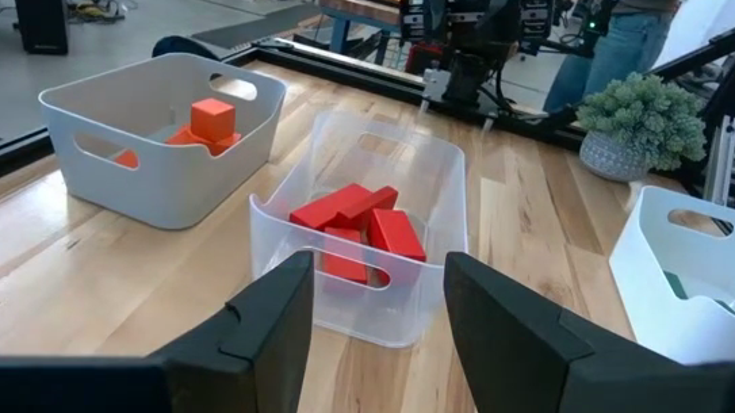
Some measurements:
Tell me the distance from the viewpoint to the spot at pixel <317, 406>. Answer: 0.253 metres
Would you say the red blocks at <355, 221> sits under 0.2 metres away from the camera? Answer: no
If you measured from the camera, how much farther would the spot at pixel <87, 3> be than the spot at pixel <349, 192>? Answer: 2.868 metres
